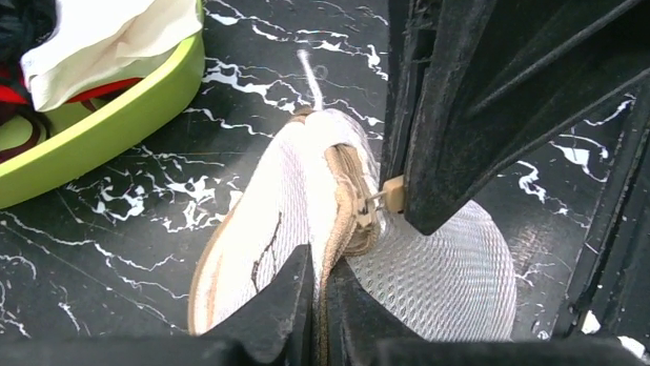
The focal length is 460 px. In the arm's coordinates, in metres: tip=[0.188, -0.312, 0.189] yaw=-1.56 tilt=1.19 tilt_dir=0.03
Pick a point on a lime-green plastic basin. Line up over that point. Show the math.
Lime-green plastic basin: pixel (94, 135)
Where the gripper would land: (320, 260)
Gap right in the picture ≈ -0.162 m
Gap up in the picture ≈ 0.108 m
Picture right, in the arm's axes = (cos(yaw), sin(yaw)) = (cos(-1.56), sin(-1.56)) = (0.011, -1.000)
Picture up, in the arm's axes = (-sin(yaw), cos(yaw)) = (1.000, 0.011)
Move = gap right * picture right + gap up * picture up = -0.162 * (0.011, -1.000) + 0.108 * (1.000, 0.011) = (0.106, 0.163) m
New position = tip + move = (0.188, -0.312) + (0.106, 0.163) = (0.294, -0.149) m
Distance to move = sqrt(0.106^2 + 0.163^2) = 0.194 m
Lined up to begin with (within 0.02 m)? 0.194 >= 0.02, so no
